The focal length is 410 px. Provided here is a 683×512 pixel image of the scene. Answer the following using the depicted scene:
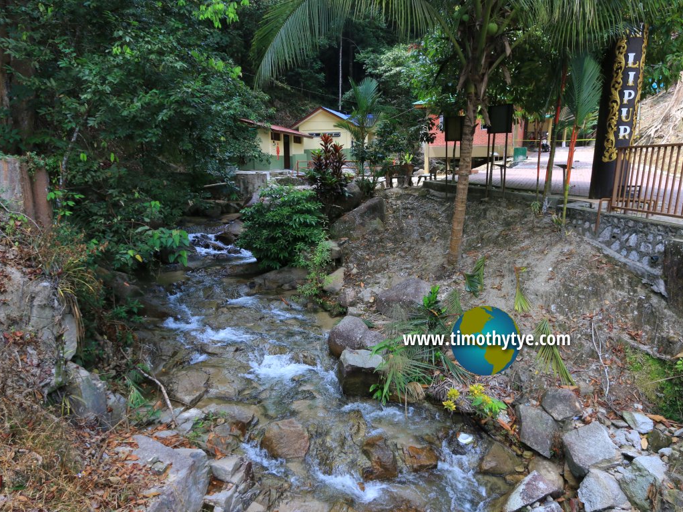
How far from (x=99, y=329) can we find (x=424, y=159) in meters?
18.1

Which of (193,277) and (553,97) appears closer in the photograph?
(553,97)

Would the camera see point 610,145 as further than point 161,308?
No

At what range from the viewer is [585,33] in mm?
5720

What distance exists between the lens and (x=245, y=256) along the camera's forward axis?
470 inches

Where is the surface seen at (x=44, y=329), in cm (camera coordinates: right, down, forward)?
(-303, 75, 427)

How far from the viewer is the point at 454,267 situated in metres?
7.54

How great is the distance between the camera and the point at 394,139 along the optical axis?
41.9 feet

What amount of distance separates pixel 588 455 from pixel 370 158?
396 inches

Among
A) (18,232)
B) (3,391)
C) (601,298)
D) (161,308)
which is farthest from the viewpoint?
(161,308)

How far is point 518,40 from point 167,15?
5448mm

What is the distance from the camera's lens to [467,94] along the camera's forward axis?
680cm

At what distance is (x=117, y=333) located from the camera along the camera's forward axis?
19.2ft

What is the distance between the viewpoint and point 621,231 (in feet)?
19.1

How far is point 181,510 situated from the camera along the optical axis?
3.66m

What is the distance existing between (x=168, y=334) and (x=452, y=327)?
16.1ft

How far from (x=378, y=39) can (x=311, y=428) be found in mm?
34035

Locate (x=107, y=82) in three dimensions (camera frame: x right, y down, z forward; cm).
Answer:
(-282, -210, 502)

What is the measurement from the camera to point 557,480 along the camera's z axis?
4.29m

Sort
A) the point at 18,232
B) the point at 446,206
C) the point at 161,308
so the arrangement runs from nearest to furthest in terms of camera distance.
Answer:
the point at 18,232, the point at 161,308, the point at 446,206

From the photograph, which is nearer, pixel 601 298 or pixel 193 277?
pixel 601 298

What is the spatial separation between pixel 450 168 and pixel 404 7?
11.4 m

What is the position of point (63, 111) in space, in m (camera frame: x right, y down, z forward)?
(-3.45, -1.80, 5.20)
